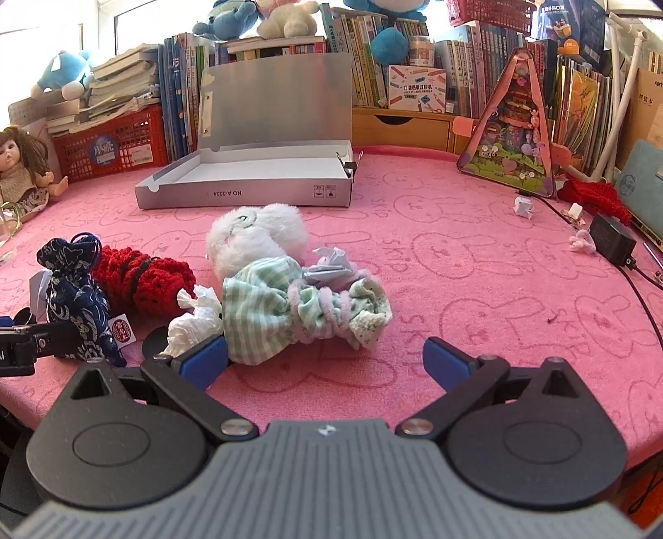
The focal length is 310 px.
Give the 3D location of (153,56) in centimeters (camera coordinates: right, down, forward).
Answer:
(-38.4, -45.6, 48.3)

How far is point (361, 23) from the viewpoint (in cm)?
51.1

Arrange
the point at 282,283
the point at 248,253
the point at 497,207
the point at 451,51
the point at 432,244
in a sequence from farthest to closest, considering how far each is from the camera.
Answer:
the point at 451,51 → the point at 497,207 → the point at 432,244 → the point at 248,253 → the point at 282,283

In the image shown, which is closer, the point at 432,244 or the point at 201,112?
the point at 432,244

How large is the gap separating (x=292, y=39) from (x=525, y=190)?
1.741 feet

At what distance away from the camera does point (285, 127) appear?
0.563 meters

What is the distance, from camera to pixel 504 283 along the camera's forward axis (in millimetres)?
240

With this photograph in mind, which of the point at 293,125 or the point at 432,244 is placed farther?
the point at 293,125

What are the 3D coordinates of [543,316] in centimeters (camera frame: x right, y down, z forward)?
(17.3, 4.3, 20.2)

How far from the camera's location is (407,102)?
54.9cm

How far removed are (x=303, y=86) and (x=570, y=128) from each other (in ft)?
1.957

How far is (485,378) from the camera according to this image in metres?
0.075

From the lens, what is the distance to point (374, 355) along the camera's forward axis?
0.605ft

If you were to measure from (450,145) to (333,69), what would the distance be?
28.4 centimetres

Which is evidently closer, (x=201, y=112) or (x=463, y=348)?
(x=463, y=348)

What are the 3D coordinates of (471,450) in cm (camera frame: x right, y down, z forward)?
(2.7, 3.5, 4.6)

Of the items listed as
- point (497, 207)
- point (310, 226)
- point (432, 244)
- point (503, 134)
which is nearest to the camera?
point (432, 244)

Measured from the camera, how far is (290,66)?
52.2 centimetres

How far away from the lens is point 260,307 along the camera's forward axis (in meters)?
0.156

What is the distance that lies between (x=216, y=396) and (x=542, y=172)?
549 mm

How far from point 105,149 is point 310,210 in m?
0.610

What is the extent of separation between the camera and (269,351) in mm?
162

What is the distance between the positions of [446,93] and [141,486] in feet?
2.265
